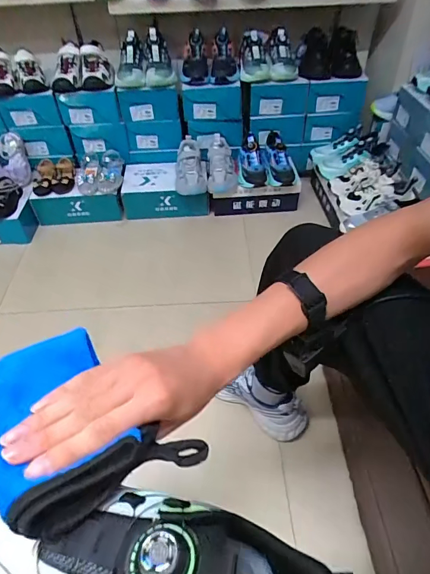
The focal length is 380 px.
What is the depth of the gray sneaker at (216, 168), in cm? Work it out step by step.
Edge pixels: (213, 134), (226, 194)
Actual span across the line of sight ≈ 22.3 cm
Span in the image = √((226 - 213)² + (194 - 134)²) = 61 px
Distance = focal length × actual span / span in the image = 380 × 22.3 / 61 = 138.9 cm
